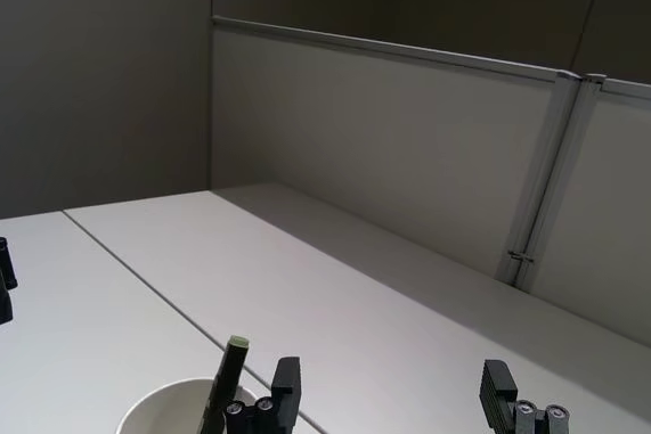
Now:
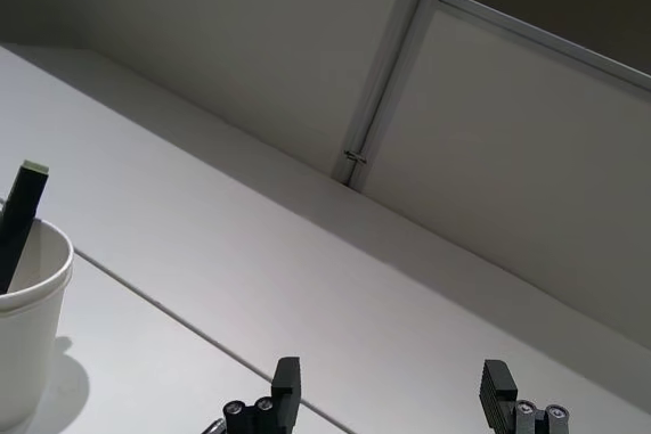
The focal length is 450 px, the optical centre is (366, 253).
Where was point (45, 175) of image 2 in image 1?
[245, 349]
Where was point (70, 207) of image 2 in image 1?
[261, 338]
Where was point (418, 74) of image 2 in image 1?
[584, 167]
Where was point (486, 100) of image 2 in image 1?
out of view
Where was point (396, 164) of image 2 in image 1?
[567, 261]
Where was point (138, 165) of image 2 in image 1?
[315, 288]
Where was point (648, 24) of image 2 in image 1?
out of view
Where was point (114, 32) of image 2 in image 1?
[293, 165]
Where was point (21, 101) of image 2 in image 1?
[226, 240]
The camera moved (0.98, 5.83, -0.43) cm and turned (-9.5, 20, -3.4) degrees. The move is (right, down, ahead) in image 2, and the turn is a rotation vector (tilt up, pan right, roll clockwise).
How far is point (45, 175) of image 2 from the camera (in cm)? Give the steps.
Match in image 1: (245, 349)
Lens distortion: small
With the camera's turn undone = (245, 349) rotated by (9.5, -20, 3.4) degrees = (51, 269)
Parallax in y = 269 - 175 = 94 px
Pixels from centre = 269 - 253 = 16 px
Depth = (focal length · move down - pixels from centre · move ahead) / parallax = (450 · 5.83 - 16 · (-0.43)) / 94 = (2623.5 - (-6.88)) / 94 = 2630.38 / 94 = 28.0 cm
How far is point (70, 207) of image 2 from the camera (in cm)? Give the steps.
Match in image 1: (261, 338)
Lens distortion: small
With the camera's turn undone = (261, 338) rotated by (9.5, -20, 3.4) degrees = (72, 257)
Parallax in y = 257 - 207 = 50 px
Pixels from centre = 257 - 253 = 4 px
Depth = (focal length · move down - pixels from centre · move ahead) / parallax = (450 · 5.83 - 4 · (-0.43)) / 50 = (2623.5 - (-1.72)) / 50 = 2625.22 / 50 = 52.5 cm
